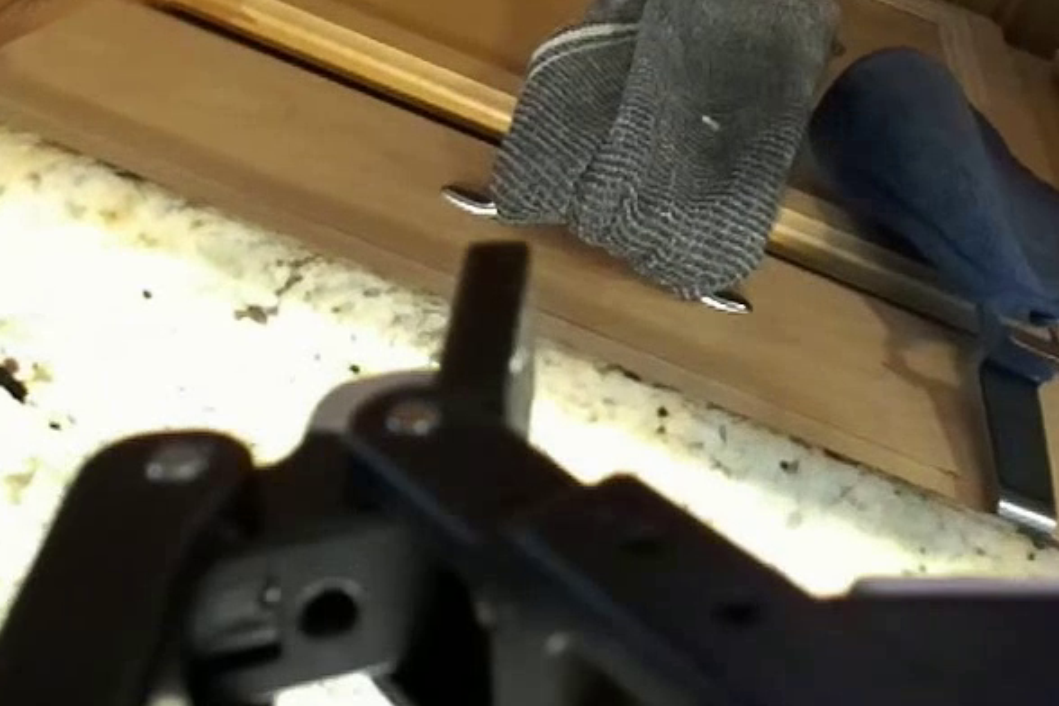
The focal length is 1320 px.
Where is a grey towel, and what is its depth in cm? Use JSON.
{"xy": [652, 168], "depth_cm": 49.6}
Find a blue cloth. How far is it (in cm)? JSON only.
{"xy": [908, 114], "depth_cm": 64.1}
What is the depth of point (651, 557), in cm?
9.0
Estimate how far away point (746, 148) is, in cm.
52.1
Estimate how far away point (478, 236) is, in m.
0.489
